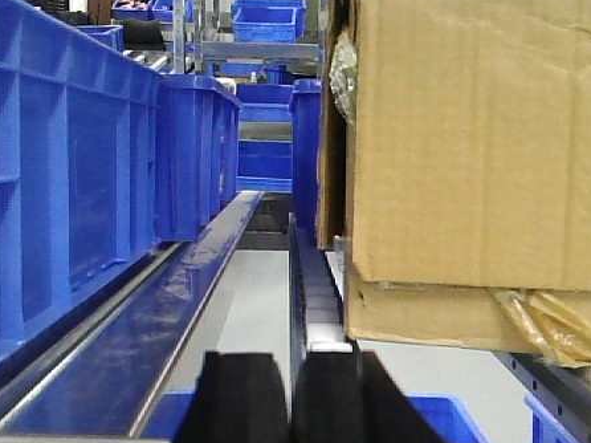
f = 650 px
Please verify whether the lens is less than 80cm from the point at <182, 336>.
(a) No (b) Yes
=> b
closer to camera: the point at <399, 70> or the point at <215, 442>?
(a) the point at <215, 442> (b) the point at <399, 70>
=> a
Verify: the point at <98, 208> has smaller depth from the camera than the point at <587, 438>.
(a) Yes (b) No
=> b
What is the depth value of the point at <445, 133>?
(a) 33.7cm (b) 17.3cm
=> a
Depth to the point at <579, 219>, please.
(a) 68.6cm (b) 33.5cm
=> b
